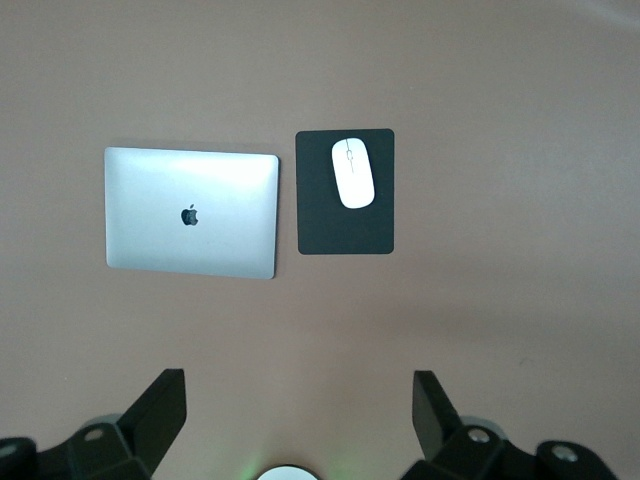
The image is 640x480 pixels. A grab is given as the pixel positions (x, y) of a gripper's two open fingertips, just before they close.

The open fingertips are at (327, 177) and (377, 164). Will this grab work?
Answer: Yes

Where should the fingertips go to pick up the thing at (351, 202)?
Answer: [[330, 179], [375, 169]]

